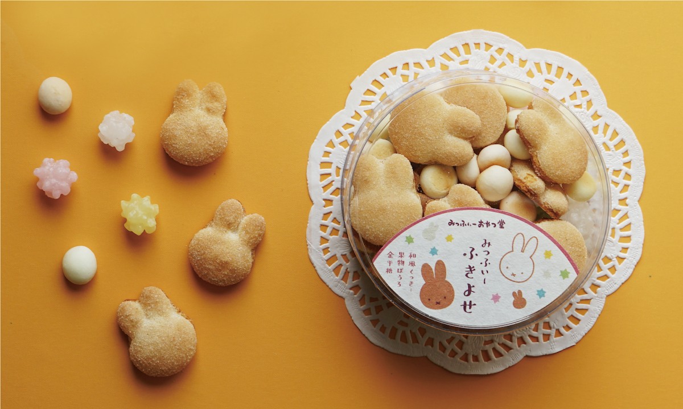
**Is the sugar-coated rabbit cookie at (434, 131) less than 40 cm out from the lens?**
yes

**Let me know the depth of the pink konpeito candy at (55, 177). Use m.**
0.276

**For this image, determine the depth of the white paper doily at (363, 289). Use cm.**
27.5

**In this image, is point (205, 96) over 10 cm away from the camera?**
yes

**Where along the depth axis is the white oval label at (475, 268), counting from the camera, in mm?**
240

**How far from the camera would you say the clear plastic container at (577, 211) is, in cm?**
24.9

